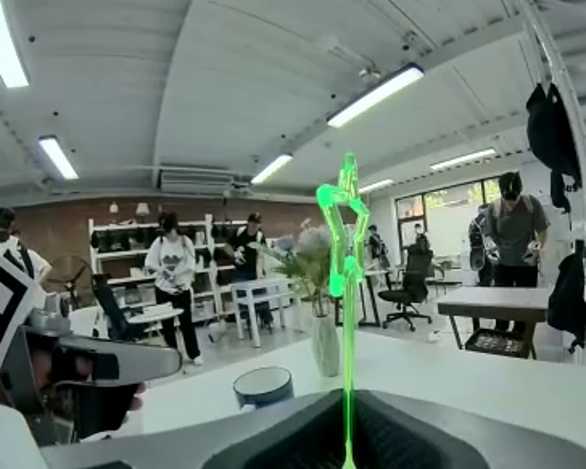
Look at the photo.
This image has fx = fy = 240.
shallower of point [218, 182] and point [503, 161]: point [503, 161]
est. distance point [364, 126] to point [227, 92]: 2.75 m
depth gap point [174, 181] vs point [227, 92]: 2.41 m
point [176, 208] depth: 6.54 m
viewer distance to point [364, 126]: 4.85 m
